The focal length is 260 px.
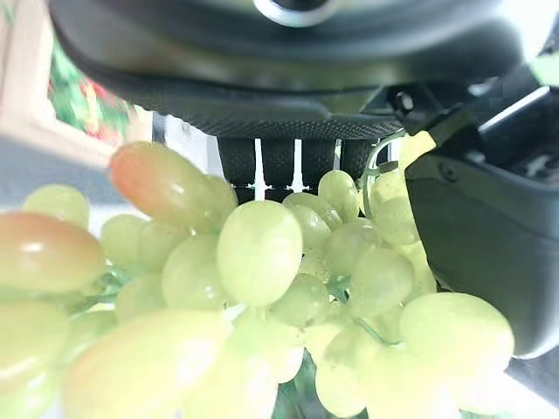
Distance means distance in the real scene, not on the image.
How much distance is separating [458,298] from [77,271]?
9.1cm

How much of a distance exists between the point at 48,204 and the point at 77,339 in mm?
41

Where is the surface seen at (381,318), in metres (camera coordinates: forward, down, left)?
(0.072, 0.028, -0.024)

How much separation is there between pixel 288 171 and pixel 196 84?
0.062 m

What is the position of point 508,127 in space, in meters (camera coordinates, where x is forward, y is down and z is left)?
(0.052, -0.018, -0.042)

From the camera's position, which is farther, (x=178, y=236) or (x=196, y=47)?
(x=178, y=236)

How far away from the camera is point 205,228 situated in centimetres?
7.3

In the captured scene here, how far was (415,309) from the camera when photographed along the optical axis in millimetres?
67

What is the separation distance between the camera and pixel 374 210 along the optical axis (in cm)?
10.4

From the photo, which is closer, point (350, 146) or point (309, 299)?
point (309, 299)

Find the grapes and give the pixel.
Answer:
(261, 287)

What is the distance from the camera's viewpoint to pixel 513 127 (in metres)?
0.052

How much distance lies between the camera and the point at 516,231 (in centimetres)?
5.2

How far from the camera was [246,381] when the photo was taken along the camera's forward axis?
0.201ft

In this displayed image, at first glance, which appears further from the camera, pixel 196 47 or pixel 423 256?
pixel 423 256

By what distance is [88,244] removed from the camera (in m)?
0.064

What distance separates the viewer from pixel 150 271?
7.2cm

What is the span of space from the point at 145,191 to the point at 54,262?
0.95 inches
